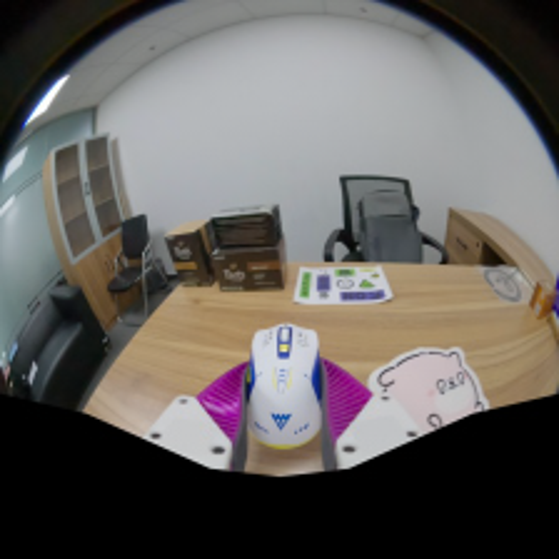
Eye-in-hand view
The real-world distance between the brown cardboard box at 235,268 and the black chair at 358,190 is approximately 96.6 cm.
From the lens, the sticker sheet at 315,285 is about 47.4 cm away.
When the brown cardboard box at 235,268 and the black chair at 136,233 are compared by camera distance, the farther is the black chair.
